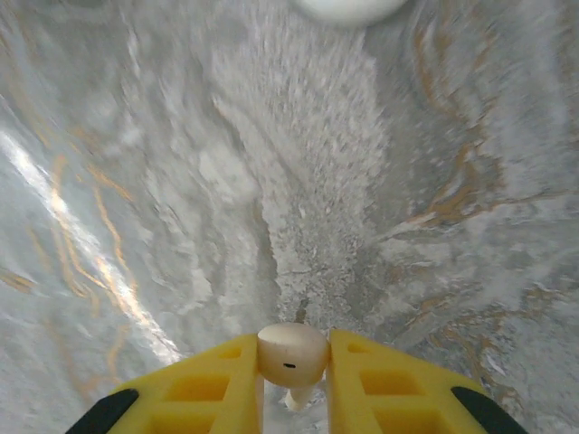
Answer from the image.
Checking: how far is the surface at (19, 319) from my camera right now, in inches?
The depth is 5.3 inches.
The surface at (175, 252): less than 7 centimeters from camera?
no
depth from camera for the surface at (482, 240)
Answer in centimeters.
About 13.0 centimeters from the camera.
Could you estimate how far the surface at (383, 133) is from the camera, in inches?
It's roughly 5.0 inches from the lens.
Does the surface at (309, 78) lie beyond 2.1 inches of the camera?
yes
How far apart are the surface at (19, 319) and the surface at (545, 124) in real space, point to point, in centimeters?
21.0 centimeters or so.
